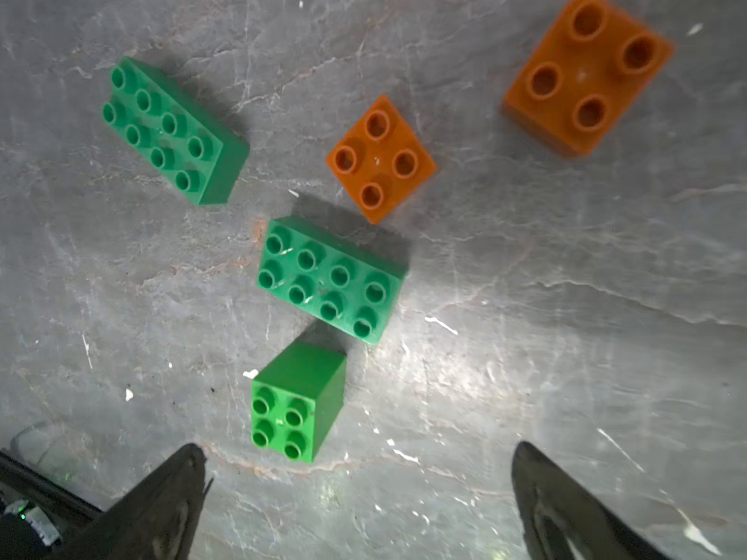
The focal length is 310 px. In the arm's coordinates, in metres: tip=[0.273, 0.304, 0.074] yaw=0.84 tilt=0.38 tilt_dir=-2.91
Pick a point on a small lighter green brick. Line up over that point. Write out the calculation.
Small lighter green brick: at (298, 388)
Where the gripper would land: (402, 356)
Error right in the picture ≈ -0.039 m
Error up in the picture ≈ -0.004 m
Picture right, in the arm's axes = (cos(yaw), sin(yaw)) = (cos(0.84), sin(0.84)) = (0.667, 0.745)
Picture up, in the arm's axes = (-sin(yaw), cos(yaw)) = (-0.745, 0.667)
Move = error right · picture right + error up · picture up = -0.039 · (0.667, 0.745) + (-0.004) · (-0.745, 0.667) = (-0.023, -0.032) m
New position = tip + move = (0.273, 0.304) + (-0.023, -0.032) = (0.250, 0.272) m
Length of the move = √((-0.023)² + (-0.032)²) = 0.039 m
Lined up to begin with (within 0.02 m)? 0.039 ≥ 0.02, so no
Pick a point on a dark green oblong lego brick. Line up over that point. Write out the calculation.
Dark green oblong lego brick: at (198, 154)
Where the gripper would land: (402, 356)
Error right in the picture ≈ -0.090 m
Error up in the picture ≈ 0.088 m
Picture right, in the arm's axes = (cos(yaw), sin(yaw)) = (cos(0.84), sin(0.84)) = (0.667, 0.745)
Picture up, in the arm's axes = (-sin(yaw), cos(yaw)) = (-0.745, 0.667)
Move = error right · picture right + error up · picture up = -0.090 · (0.667, 0.745) + 0.088 · (-0.745, 0.667) = (-0.126, -0.008) m
New position = tip + move = (0.273, 0.304) + (-0.126, -0.008) = (0.147, 0.296) m
Length of the move = √((-0.126)² + (-0.008)²) = 0.126 m
Lined up to begin with (within 0.02 m)? 0.126 ≥ 0.02, so no
